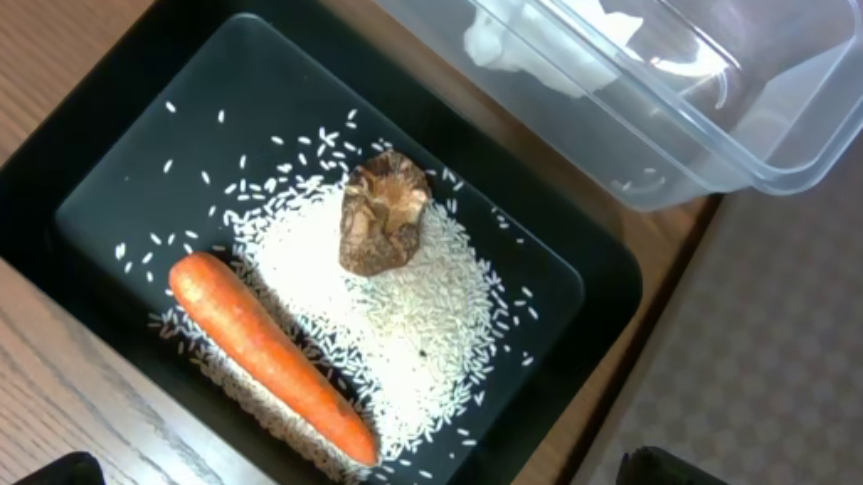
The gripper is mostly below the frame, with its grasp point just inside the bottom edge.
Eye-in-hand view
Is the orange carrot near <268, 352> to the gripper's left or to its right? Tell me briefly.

From what I can see, left.

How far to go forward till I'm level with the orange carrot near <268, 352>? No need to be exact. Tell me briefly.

Something like 15 cm.

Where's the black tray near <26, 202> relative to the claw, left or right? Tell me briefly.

Left, I think.

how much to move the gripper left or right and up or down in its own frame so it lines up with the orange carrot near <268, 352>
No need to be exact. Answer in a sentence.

It's 5 cm to the left and 7 cm down in the gripper's frame.

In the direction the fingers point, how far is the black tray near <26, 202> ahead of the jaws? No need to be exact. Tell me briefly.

19 cm along the approach axis.

